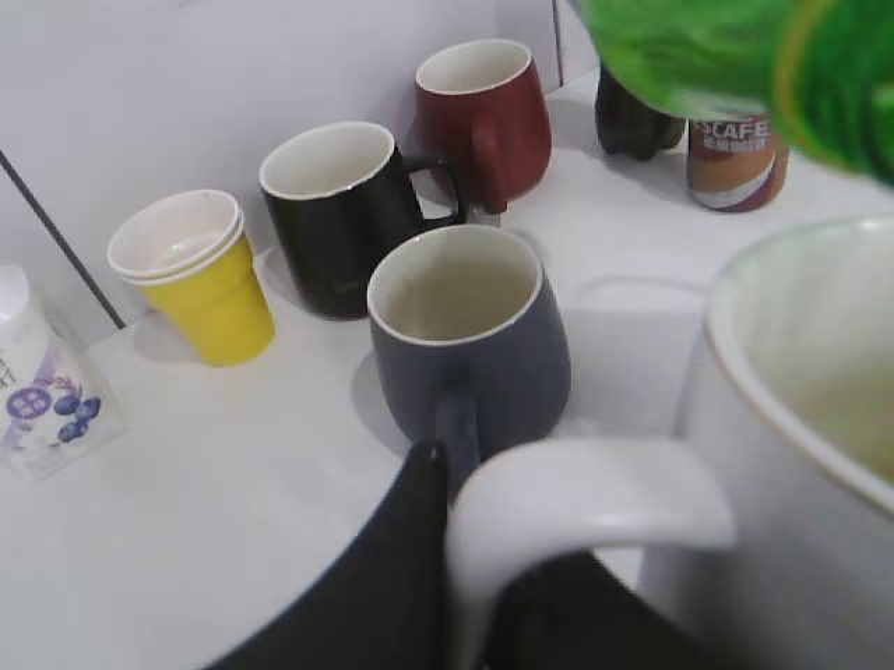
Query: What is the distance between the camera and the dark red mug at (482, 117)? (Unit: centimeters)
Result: Around 43.0 centimeters.
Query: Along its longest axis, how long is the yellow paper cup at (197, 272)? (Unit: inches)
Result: Around 3.9 inches.
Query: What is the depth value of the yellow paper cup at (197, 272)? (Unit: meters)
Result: Around 0.354 meters.
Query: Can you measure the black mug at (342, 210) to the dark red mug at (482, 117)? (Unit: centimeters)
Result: Around 11.7 centimeters.
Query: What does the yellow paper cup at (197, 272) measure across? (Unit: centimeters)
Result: Around 5.9 centimeters.
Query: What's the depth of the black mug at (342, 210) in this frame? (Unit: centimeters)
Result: Around 37.3 centimeters.
